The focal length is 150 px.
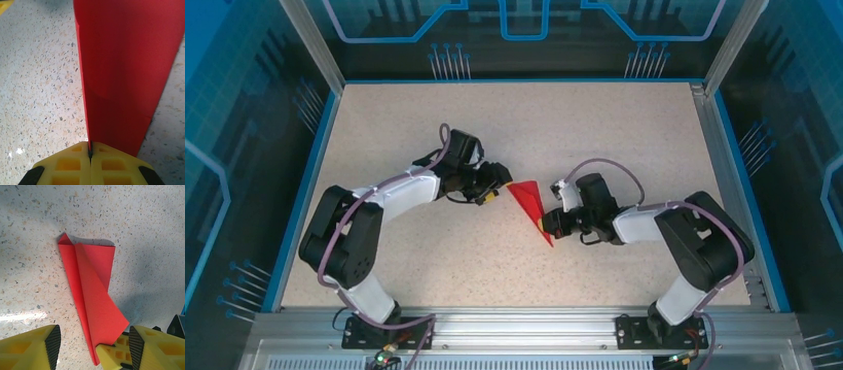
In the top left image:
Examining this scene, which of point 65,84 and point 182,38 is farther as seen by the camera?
point 65,84

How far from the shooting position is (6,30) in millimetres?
275

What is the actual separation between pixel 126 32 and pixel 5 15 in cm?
28.7

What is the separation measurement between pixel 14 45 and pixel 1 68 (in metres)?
0.05

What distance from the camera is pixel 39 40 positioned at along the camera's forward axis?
0.638 ft

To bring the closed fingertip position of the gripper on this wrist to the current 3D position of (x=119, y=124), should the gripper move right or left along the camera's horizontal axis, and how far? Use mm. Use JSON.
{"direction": "right", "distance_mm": 19}

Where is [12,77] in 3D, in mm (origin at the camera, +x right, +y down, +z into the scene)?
(-118, -23, 220)

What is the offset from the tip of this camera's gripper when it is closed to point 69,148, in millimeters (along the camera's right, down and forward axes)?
(-11, -6, -13)

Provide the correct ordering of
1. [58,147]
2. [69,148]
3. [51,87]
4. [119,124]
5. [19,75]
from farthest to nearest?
[19,75] > [51,87] > [58,147] > [119,124] > [69,148]

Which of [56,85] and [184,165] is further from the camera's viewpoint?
[56,85]

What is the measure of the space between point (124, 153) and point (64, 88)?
0.09 meters

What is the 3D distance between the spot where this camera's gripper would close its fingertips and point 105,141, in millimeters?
17

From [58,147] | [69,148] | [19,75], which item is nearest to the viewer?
[69,148]

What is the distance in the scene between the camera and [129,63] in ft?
0.35

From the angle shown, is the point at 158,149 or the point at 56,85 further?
the point at 56,85

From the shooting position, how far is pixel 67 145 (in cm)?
13.1

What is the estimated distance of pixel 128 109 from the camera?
0.10 metres

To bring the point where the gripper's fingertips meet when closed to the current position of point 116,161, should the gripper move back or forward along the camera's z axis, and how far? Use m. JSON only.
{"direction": "back", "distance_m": 0.022}

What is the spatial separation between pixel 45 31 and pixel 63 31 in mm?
39

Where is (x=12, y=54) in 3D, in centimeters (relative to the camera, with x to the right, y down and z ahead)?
(-12.7, -6.1, 23.7)

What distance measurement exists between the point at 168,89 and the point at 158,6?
0.06m

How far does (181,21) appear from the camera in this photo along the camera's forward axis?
0.09 metres

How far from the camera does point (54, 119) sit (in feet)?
0.48

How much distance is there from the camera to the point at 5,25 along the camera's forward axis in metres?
0.28

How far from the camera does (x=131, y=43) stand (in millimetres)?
108

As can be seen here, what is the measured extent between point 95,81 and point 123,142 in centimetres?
4.8

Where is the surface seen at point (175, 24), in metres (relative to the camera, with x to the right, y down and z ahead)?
(0.051, -0.042, 0.093)
